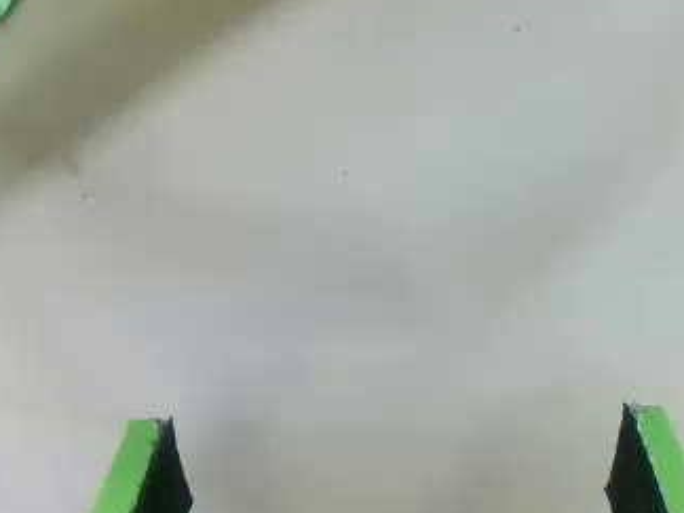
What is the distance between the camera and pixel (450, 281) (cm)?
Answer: 23.1 cm.
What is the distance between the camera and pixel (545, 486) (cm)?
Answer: 22.3 cm.
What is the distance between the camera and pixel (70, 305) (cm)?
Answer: 25.3 cm.
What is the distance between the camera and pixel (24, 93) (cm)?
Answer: 26.2 cm.
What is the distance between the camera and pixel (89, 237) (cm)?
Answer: 25.3 cm.
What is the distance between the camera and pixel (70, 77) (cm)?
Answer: 25.9 cm.
